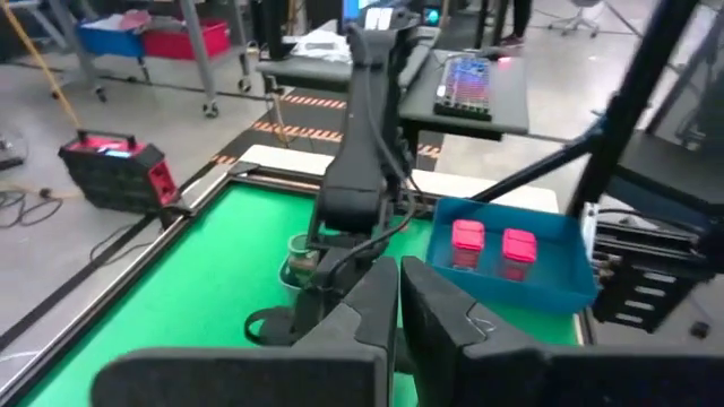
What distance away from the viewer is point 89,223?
80.30 inches

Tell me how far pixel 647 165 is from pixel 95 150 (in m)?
2.52

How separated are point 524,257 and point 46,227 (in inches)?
97.74

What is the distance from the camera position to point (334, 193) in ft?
1.24

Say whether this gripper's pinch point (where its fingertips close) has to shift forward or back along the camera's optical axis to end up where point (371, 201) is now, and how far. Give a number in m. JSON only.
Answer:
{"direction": "forward", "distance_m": 0.263}

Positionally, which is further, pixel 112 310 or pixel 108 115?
pixel 108 115

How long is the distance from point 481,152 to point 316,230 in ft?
8.10

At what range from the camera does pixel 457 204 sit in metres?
0.70

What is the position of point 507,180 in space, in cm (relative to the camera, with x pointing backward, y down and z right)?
(-65.7, -4.8, 25.5)

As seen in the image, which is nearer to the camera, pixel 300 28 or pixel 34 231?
pixel 34 231

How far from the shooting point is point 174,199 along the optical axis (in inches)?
82.06

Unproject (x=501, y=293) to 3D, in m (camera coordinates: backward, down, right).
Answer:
(-0.571, 0.135, 0.213)

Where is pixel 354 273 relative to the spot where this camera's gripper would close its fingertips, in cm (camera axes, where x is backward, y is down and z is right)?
(-23.5, 4.3, -2.0)

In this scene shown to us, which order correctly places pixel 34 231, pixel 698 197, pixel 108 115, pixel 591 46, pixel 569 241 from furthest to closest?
pixel 591 46, pixel 108 115, pixel 34 231, pixel 698 197, pixel 569 241

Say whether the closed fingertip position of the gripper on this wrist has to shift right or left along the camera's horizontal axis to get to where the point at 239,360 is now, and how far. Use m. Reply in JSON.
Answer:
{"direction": "left", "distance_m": 0.022}

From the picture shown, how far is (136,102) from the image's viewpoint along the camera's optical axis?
331.1 cm

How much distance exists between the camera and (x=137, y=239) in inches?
76.48

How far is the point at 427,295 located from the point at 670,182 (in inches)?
64.93

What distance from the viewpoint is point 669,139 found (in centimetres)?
153.1

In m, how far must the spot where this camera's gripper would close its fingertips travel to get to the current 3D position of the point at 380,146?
0.30

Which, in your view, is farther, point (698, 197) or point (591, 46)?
point (591, 46)

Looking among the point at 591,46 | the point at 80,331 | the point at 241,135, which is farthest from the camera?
the point at 591,46

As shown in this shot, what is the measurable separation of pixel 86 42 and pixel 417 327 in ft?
13.33

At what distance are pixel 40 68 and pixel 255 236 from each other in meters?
4.83

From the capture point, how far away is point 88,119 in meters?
3.05

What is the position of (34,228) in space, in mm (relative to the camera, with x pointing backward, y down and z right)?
(-2006, 121, -1829)

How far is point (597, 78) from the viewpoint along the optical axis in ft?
12.38
